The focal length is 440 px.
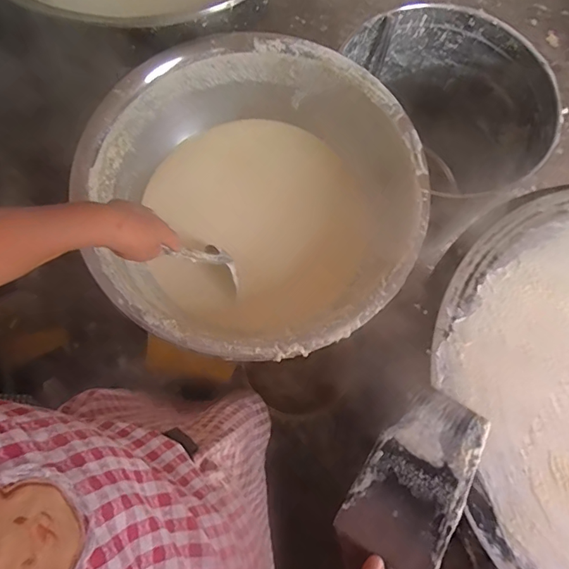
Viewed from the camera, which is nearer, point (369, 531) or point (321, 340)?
point (369, 531)

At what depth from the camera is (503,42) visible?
1.035 m

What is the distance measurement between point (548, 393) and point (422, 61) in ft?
3.197

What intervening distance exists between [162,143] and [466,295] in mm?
592

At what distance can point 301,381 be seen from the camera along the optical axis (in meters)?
1.054

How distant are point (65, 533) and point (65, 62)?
4.462ft

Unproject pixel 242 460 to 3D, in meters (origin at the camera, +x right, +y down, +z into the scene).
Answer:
(-0.051, 0.210, 0.533)

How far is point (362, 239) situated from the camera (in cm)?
76.6

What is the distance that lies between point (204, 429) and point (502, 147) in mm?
1100

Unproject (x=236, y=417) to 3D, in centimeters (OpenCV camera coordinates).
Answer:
(-6.2, 16.9, 56.6)

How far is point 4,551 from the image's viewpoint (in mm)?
183

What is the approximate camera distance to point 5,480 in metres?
0.202

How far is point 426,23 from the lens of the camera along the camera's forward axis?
1071mm

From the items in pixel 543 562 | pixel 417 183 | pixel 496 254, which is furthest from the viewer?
pixel 417 183

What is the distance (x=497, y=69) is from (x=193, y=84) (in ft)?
2.643

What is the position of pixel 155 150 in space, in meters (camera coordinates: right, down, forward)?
(-0.244, -0.253, 0.806)

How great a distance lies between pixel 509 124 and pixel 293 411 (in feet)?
3.102

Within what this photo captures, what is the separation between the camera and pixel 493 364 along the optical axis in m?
0.585

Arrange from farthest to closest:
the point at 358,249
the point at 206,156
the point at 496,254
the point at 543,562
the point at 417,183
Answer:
the point at 206,156, the point at 358,249, the point at 417,183, the point at 496,254, the point at 543,562

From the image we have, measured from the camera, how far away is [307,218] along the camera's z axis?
843 mm

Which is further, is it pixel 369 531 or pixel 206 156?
pixel 206 156

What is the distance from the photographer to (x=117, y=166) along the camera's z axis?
75.1 cm
